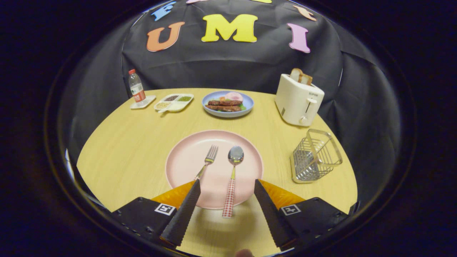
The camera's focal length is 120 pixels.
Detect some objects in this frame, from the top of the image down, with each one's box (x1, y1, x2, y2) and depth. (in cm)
1. white toaster: [275, 73, 325, 126], 31.5 cm
2. blue bowl: [202, 91, 254, 118], 46.3 cm
3. white divided sauce dish: [154, 94, 194, 112], 41.4 cm
4. white coaster: [130, 95, 156, 109], 46.8 cm
5. brown meat piece: [208, 100, 242, 106], 39.3 cm
6. brown meat piece: [205, 105, 241, 112], 36.9 cm
7. pink plate: [165, 130, 263, 209], 23.4 cm
8. silver fork: [194, 145, 218, 180], 24.6 cm

